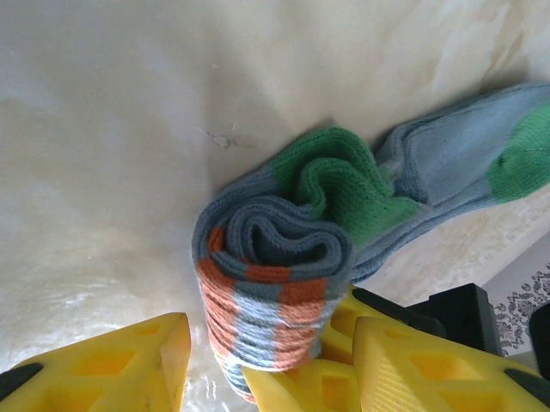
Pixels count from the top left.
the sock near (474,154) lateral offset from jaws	8.5 cm right
